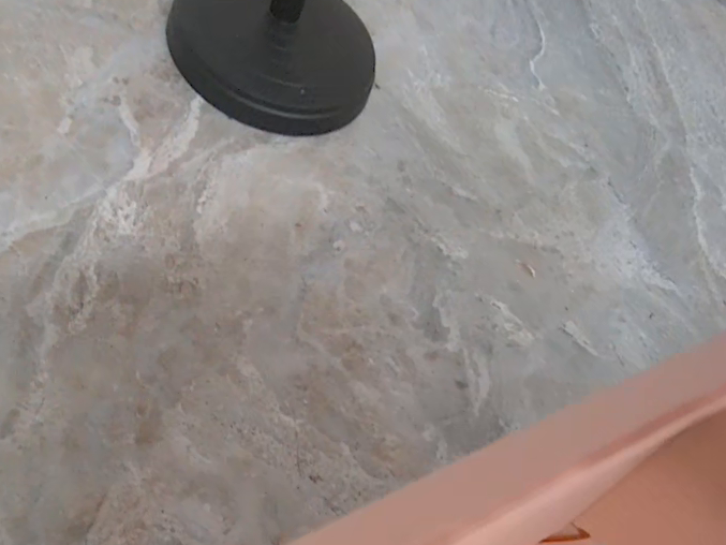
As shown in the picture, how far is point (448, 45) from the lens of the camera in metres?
0.495

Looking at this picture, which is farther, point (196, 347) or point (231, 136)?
point (231, 136)

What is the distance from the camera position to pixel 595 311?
40.2cm

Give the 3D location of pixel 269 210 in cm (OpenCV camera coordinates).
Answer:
(-4.8, -2.6, 35.2)

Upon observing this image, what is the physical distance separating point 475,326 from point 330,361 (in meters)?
0.082

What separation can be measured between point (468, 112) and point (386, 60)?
5.5 centimetres

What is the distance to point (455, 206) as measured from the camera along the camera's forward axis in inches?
16.03

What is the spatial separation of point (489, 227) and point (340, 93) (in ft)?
0.334

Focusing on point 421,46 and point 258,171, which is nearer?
point 258,171

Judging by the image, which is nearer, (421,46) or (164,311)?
(164,311)

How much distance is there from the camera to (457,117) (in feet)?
1.493

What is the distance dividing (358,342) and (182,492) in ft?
0.356

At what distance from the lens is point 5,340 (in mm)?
256

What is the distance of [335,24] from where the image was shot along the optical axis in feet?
1.404

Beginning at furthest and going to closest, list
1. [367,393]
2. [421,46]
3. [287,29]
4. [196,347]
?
[421,46], [287,29], [367,393], [196,347]

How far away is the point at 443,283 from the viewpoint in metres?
0.370

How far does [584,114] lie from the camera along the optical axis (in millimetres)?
508

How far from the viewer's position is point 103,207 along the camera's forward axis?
313 millimetres

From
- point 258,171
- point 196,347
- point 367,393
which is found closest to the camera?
point 196,347

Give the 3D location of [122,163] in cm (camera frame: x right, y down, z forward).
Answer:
(-11.3, -4.6, 33.2)

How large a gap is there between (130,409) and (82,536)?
5.1 cm

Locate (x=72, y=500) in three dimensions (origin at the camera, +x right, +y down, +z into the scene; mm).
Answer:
(-102, 74, 231)

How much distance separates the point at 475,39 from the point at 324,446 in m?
0.310
